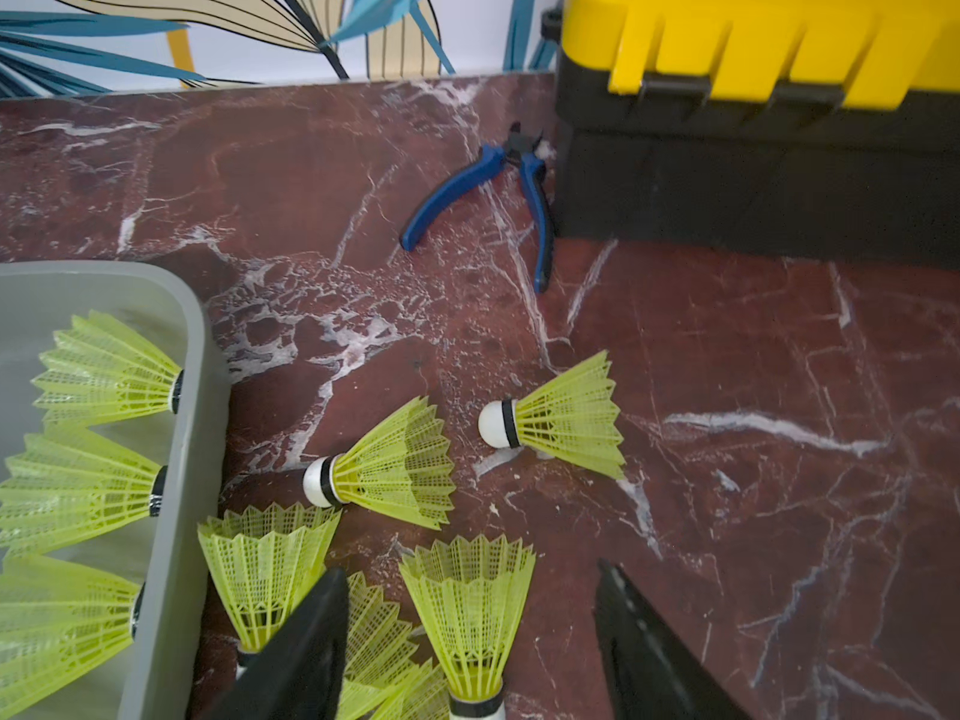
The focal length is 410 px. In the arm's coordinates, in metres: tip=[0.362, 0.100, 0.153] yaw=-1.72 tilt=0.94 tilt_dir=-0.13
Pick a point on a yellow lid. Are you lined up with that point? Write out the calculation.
Yellow lid: at (885, 48)
Where the gripper would land if lowered straight down: (477, 583)
Gap right in the image ≈ 0.165 m
Gap up in the image ≈ 0.179 m
Image right, in the arm's axes = (cos(yaw), sin(yaw)) = (cos(-1.72), sin(-1.72)) = (-0.149, -0.989)
Image up, in the arm's axes = (-sin(yaw), cos(yaw)) = (0.989, -0.149)
Move = gap right · image right + gap up · image up = 0.165 · (-0.149, -0.989) + 0.179 · (0.989, -0.149) = (0.152, -0.190) m
Goal = tip + move = (0.362, 0.100) + (0.152, -0.190) = (0.514, -0.090) m
Distance to move = √(0.152² + (-0.190)²) = 0.243 m
Lined up (within 0.02 m)? 0.243 ≥ 0.02, so no
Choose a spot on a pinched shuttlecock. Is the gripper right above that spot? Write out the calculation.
Pinched shuttlecock: at (110, 378)
Where the gripper would land if lowered straight down: (477, 583)
Gap right in the image ≈ -0.203 m
Gap up in the image ≈ 0.091 m
Image right, in the arm's axes = (cos(yaw), sin(yaw)) = (cos(-1.72), sin(-1.72)) = (-0.149, -0.989)
Image up, in the arm's axes = (-sin(yaw), cos(yaw)) = (0.989, -0.149)
Move = gap right · image right + gap up · image up = -0.203 · (-0.149, -0.989) + 0.091 · (0.989, -0.149) = (0.120, 0.187) m
Goal = tip + move = (0.362, 0.100) + (0.120, 0.187) = (0.482, 0.287) m
Distance to move = √(0.120² + 0.187²) = 0.222 m
Lined up (within 0.02 m)? 0.222 ≥ 0.02, so no
